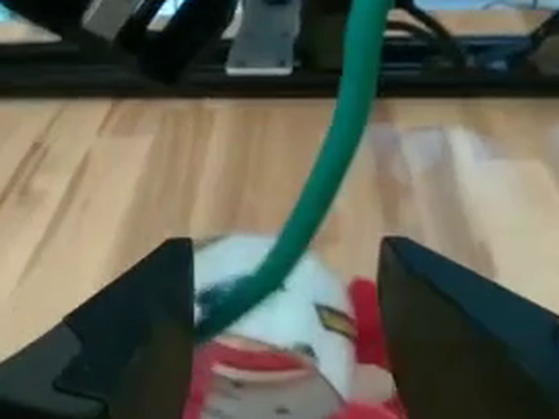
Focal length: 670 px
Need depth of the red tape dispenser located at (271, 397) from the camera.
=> roughly 22.9 cm
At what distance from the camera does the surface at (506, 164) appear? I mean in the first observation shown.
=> roughly 44.3 cm
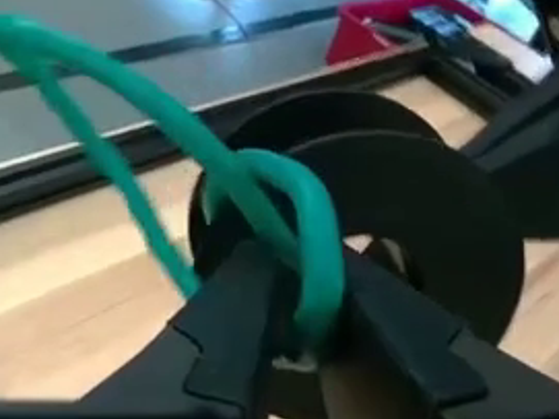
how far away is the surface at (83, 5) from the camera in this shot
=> roughly 214.9 cm
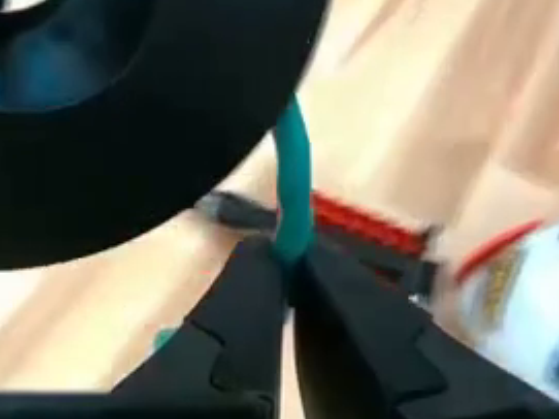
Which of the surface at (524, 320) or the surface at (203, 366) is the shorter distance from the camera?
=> the surface at (203, 366)
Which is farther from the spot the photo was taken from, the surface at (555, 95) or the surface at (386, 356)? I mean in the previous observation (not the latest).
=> the surface at (555, 95)
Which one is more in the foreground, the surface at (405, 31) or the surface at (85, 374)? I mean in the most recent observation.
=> the surface at (85, 374)
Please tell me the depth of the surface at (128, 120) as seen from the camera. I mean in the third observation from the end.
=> roughly 49.9 cm
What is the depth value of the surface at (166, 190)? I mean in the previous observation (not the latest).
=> roughly 40.6 cm
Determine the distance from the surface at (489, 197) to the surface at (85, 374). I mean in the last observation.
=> roughly 19.1 cm
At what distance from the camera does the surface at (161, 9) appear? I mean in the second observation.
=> roughly 228.0 cm
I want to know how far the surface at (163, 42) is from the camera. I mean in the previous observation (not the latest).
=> roughly 212.4 cm
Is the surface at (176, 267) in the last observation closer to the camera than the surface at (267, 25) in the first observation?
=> yes
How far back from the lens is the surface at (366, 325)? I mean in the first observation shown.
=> roughly 25.4 cm
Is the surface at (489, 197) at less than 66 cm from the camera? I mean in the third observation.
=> yes
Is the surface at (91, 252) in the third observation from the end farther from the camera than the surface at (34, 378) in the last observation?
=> yes
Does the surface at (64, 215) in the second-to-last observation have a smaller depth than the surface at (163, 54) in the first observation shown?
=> no
